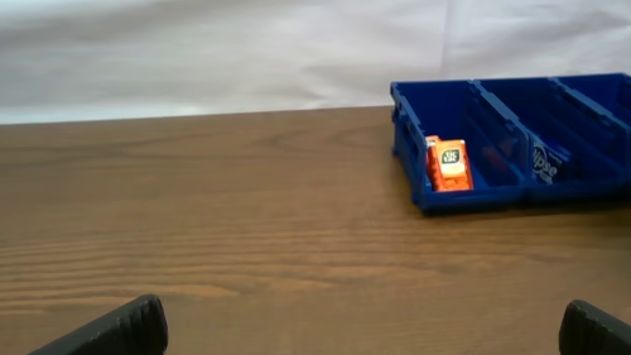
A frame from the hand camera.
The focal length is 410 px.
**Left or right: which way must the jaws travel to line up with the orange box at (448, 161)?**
right

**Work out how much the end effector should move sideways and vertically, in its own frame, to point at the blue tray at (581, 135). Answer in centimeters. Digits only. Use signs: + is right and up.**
22.0, -8.5

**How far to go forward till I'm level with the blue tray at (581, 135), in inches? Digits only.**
13.9

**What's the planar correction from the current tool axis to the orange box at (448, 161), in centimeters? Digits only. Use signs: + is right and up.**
7.3, -9.5

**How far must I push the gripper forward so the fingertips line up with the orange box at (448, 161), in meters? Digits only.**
0.298

